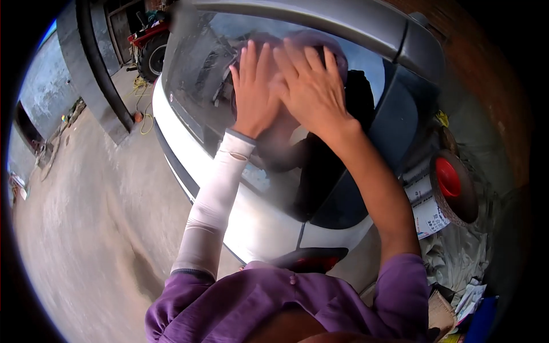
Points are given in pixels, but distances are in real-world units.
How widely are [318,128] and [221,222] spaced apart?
0.241 metres

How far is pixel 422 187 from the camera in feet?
4.189

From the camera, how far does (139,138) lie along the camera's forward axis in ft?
5.536

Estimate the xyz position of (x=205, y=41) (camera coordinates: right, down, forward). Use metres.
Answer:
(-0.172, -0.322, 0.317)

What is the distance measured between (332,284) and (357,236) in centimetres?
29.3

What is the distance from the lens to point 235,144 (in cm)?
29.3

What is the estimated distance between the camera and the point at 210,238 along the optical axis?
29.1cm

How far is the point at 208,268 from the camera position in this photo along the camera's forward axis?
0.232m

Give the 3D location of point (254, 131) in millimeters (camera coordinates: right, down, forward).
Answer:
(-36, -71, 295)

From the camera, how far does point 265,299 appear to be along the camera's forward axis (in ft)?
0.645

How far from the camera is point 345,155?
23.4cm

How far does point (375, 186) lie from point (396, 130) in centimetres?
10.6

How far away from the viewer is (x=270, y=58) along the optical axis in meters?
0.241

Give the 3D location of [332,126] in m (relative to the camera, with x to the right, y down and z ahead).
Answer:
(0.078, -0.064, 0.226)

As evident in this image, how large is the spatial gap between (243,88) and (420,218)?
1.675 m

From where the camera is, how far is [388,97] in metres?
0.215
